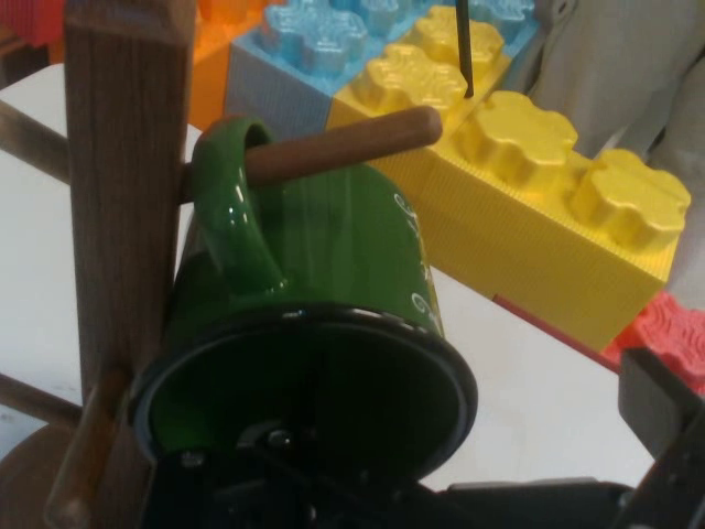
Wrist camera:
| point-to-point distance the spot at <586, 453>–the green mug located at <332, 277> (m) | 0.349 |
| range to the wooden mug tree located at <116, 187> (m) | 0.153 |
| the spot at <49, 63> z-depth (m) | 0.758 |
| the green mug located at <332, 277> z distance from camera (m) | 0.167 |
